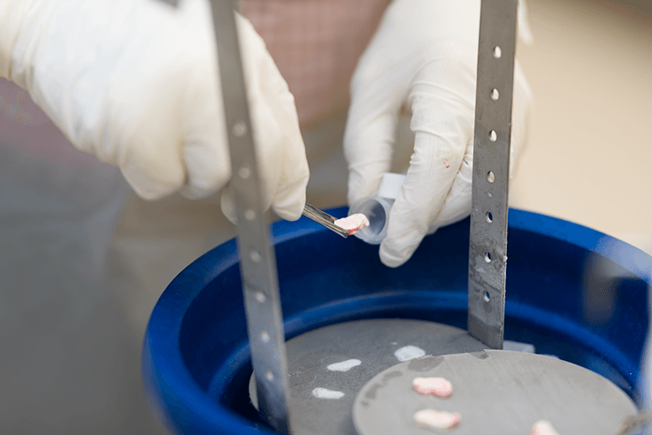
Is the plastic vial more than 3 cm wide, edge to edge?
No.
Okay, and how long is the white tissue piece on plate at 436,419, in centimetres?
1.6 cm.
Quick check: how far is the white tissue piece on plate at 436,419 from the plastic vial at 378,209, in centimetres?
12.7 cm.
The white tissue piece on plate at 436,419 or the plastic vial, which one's closer?
The white tissue piece on plate.
